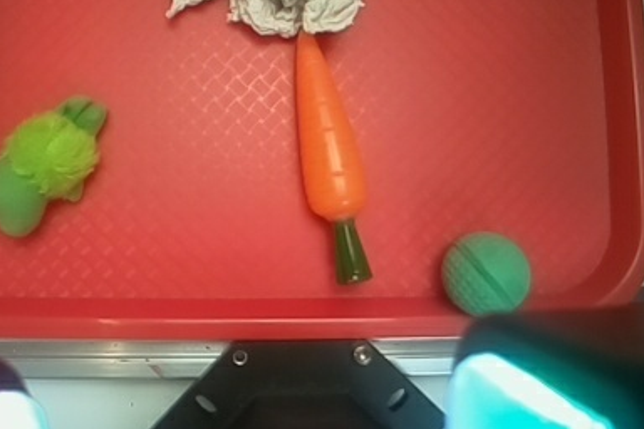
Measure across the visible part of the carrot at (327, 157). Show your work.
Physical size ≈ 2.8 cm
Opposite edges: (300, 162), (358, 153)
Size in the image = √((358 − 300)² + (162 − 153)²) = 59 px
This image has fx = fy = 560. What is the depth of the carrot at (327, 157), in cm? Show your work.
Distance = focal length × physical size ÷ size in the image = 560 × 2.8 ÷ 59 = 26.6 cm
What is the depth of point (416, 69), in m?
0.29
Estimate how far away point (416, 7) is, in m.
0.29
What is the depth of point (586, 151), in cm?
28.9
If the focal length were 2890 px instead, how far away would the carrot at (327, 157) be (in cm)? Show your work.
Distance = focal length × physical size ÷ size in the image = 2890 × 2.8 ÷ 59 = 137.2 cm
